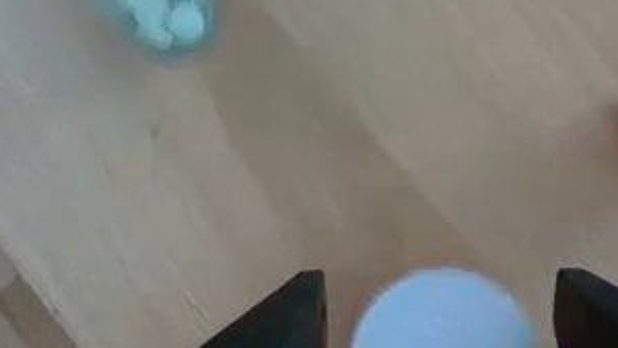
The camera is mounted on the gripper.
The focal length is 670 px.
pixel x=501, y=231 distance from viewpoint - 0.153 m
spatial distance pixel x=445, y=89 to pixel x=270, y=120 - 0.042 m
which farther pixel x=7, y=281 vs pixel x=46, y=225 - pixel x=7, y=281
pixel x=345, y=322 z distance from camera - 0.152 m
pixel x=239, y=309 depth estimate - 0.153 m
pixel x=270, y=120 camera depth - 0.159 m
sensor-to-pixel x=445, y=89 distance - 0.158 m
pixel x=7, y=281 ↔ pixel x=46, y=225 distance - 0.170 m
